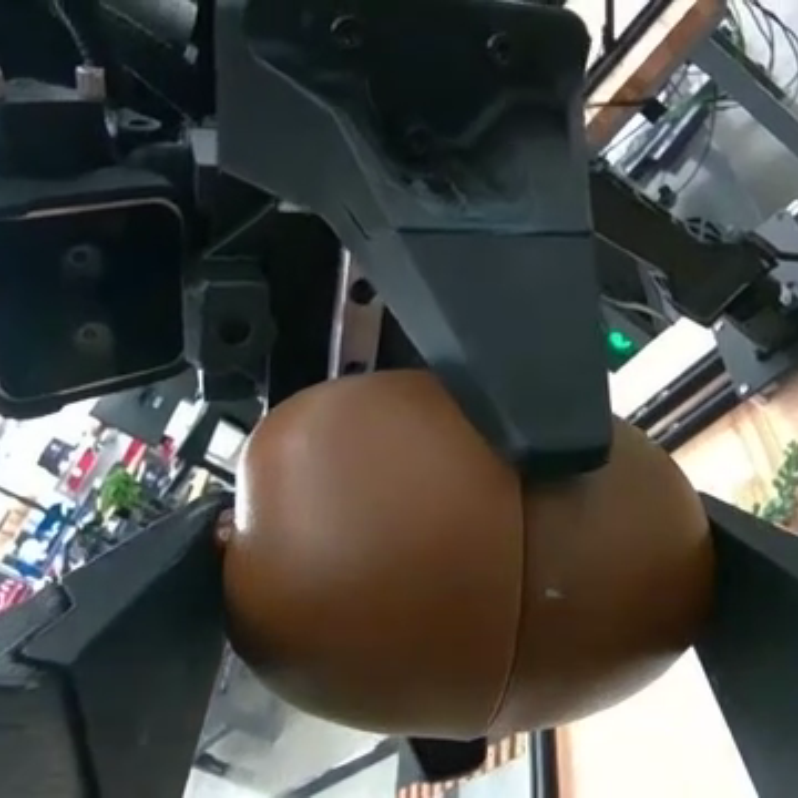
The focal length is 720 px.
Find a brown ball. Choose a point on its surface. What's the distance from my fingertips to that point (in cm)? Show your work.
Where the fingertips would meet: pixel (470, 531), depth ~ 11.0 cm
Brown ball: pixel (466, 601), depth ~ 7.9 cm
Forward = object depth - fingertip depth = 7.9 - 11.0 = -3.1 cm
Right of the fingertips ~ -0.3 cm
Down from the fingertips ~ 0.3 cm
Distance = sqrt(forward**2 + right**2 + down**2) = sqrt((-3.1)**2 + (-0.3)**2 + 0.3**2) = 3.1 cm
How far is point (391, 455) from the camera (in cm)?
8.2
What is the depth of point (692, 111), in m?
2.687
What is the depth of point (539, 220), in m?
0.093
